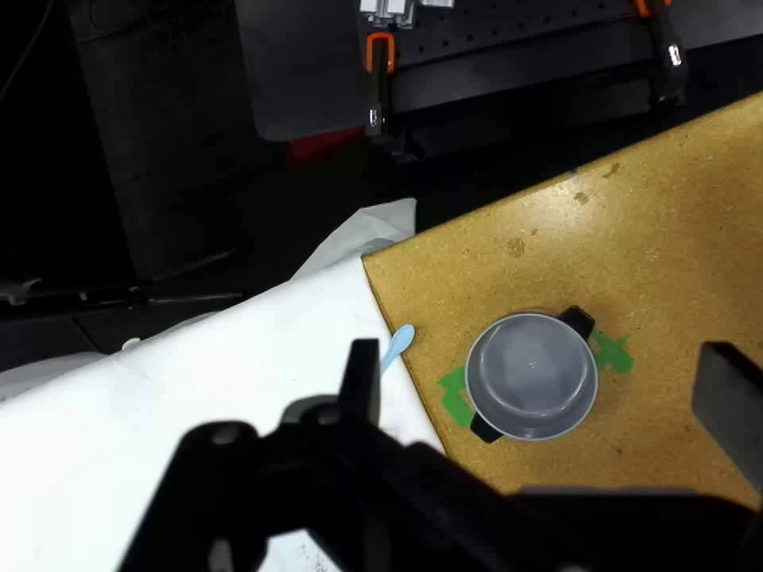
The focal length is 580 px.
Please tell me the depth of the grey pot near [528, 373] as seen from the camera. No need to be exact. It's 613 millimeters away.
What's the depth of the desk near [719, 224] in this frame? No need to be exact. About 564 millimeters.
Is the grey pot near [528, 373] more than 50 millimeters in width? Answer yes or no. Yes
